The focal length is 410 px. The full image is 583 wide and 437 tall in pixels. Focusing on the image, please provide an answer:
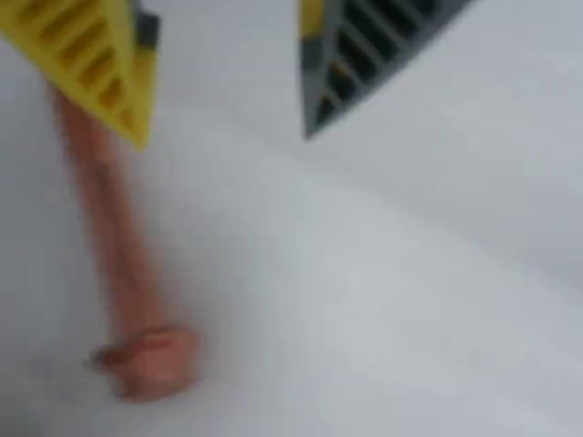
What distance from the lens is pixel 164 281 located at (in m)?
0.169

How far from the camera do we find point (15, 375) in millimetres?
166

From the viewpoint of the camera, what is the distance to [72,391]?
0.555ft
